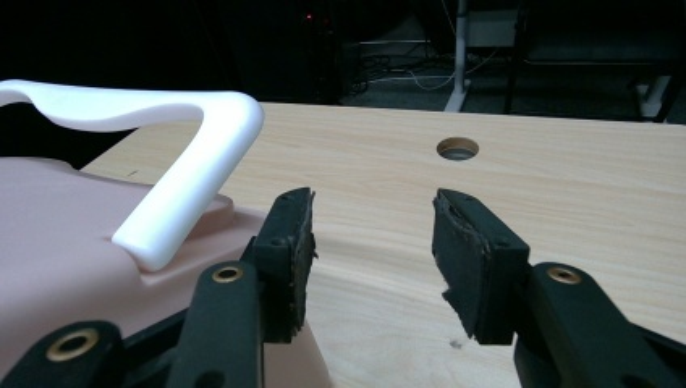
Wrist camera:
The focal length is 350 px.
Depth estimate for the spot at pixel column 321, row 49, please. Approximately 68.1 inches.
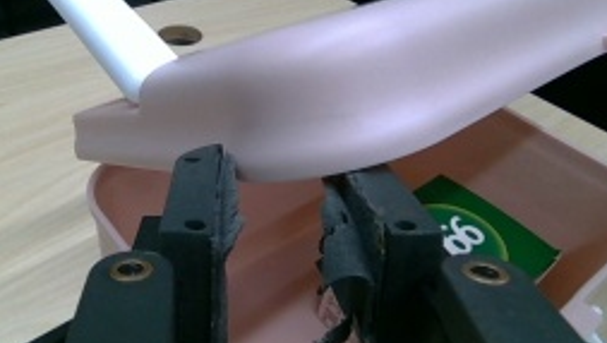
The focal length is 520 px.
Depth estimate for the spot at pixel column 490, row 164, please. Approximately 12.4 inches.
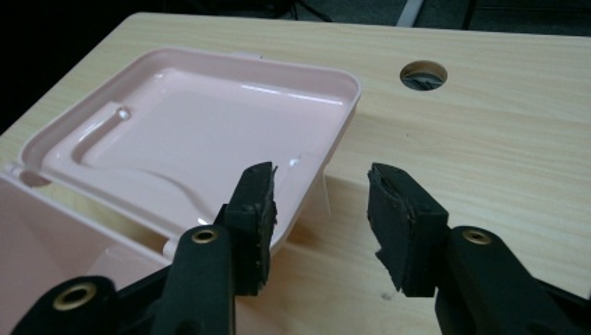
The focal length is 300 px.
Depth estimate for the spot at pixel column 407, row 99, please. Approximately 12.7 inches.
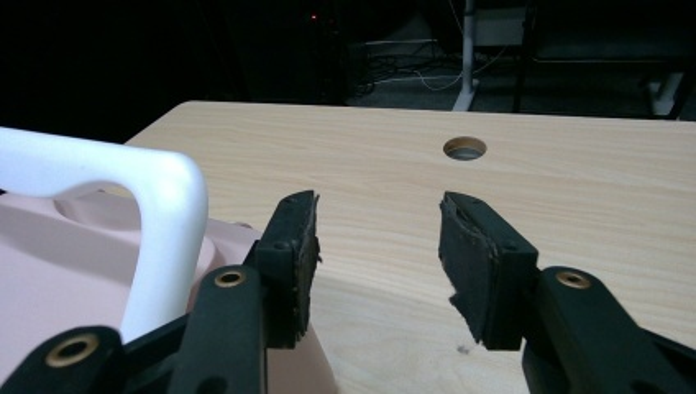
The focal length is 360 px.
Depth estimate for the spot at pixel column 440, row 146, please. Approximately 17.2 inches.
